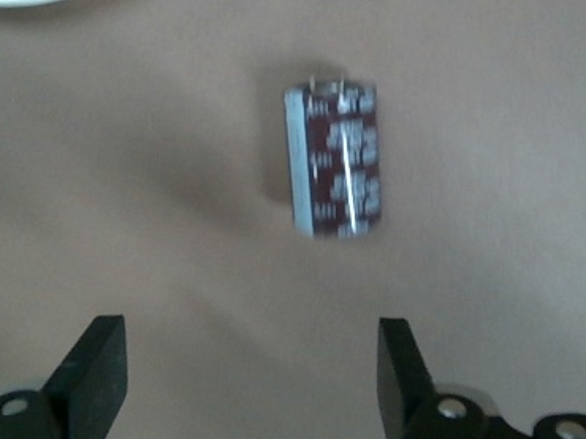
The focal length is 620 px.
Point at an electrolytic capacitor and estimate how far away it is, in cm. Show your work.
Pixel: (331, 114)
Opposite edges: (291, 160), (378, 156)
Apparent size = √((378 - 291)² + (160 - 156)²) = 87 px
Actual size ≈ 2.8 cm
Depth = focal length × actual size / apparent size = 620 × 2.8 / 87 = 20.0 cm
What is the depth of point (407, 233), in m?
0.226
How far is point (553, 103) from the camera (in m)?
0.220
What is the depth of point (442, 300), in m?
0.231
